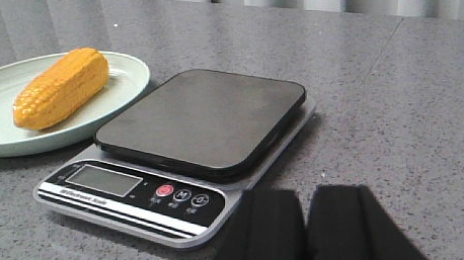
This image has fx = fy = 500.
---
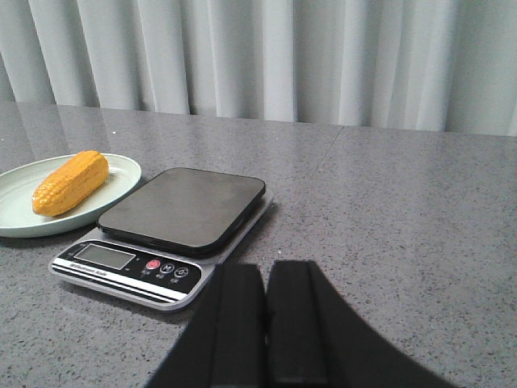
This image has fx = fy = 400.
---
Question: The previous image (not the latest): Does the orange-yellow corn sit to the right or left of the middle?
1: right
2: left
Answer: 2

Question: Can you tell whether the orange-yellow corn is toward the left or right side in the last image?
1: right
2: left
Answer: 2

